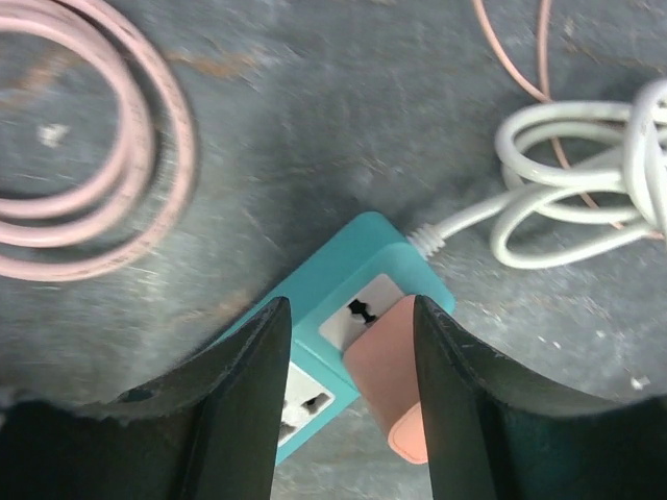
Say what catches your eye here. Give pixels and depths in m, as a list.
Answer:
- pink plug [381,382]: 0.152 m

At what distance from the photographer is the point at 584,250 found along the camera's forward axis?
7.80 inches

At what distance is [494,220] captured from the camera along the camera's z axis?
20.7 cm

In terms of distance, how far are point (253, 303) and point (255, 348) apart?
0.10m

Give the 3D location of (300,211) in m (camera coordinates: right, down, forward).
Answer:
(-0.014, -0.016, 0.194)

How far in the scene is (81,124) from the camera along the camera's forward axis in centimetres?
17.3

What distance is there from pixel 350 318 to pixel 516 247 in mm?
97

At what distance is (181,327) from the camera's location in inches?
7.90

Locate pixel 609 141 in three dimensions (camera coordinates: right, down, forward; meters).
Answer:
(0.125, -0.050, 0.197)

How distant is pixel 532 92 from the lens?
0.632ft

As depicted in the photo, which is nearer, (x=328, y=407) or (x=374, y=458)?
(x=328, y=407)

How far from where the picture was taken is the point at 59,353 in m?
0.20

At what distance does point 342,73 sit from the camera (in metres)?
0.18

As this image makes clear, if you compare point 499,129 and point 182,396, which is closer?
point 182,396

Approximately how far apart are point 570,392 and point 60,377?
0.20 m

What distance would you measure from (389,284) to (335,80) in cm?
8.5

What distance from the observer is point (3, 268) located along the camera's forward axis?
16.6 centimetres
